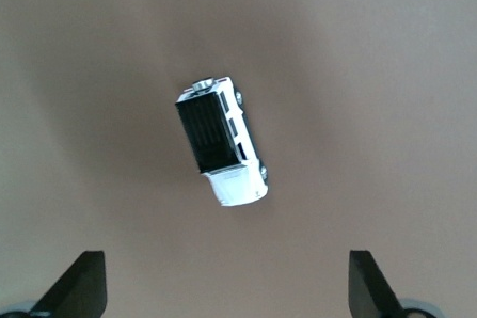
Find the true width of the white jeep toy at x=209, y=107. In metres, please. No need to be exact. 0.05 metres.
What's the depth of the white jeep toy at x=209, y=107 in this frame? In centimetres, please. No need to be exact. 37 centimetres.
